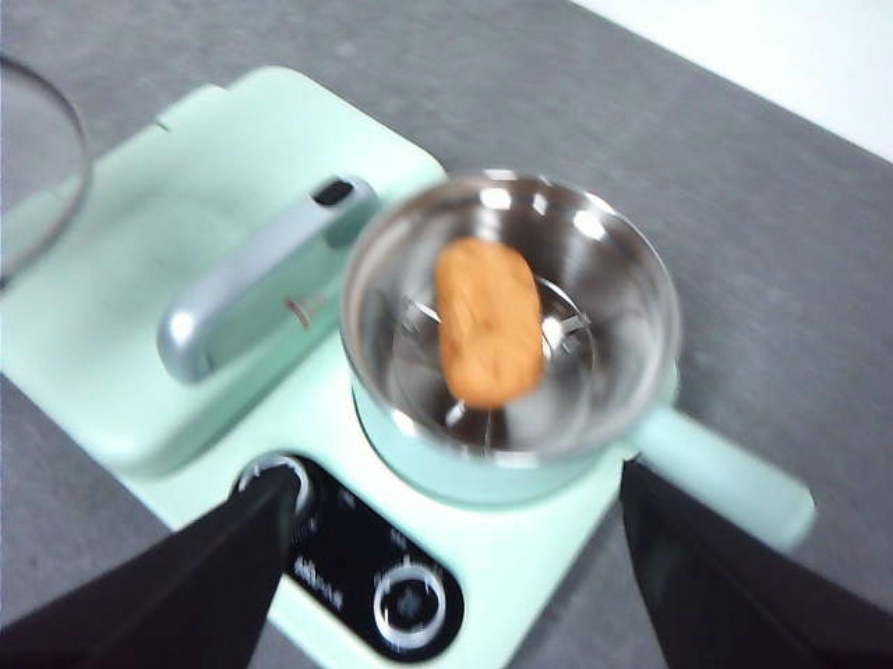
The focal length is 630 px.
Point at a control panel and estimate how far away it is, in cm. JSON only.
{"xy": [370, 577], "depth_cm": 31.1}
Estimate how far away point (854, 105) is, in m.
0.562
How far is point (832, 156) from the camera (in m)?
0.566
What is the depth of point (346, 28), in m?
0.614
